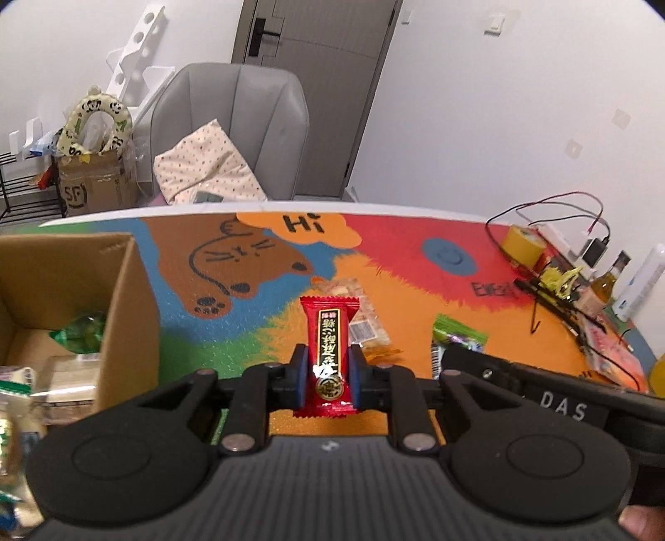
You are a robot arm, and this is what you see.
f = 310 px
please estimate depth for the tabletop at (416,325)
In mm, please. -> Around 308 mm.
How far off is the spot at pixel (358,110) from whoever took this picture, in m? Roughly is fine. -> Around 1.70 m.
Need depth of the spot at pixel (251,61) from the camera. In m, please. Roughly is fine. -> Around 1.31 m.
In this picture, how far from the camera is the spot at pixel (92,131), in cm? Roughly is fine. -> Around 101 cm.
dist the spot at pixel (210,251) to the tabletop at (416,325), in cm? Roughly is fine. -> Around 23 cm.
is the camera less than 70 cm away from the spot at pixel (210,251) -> Yes.
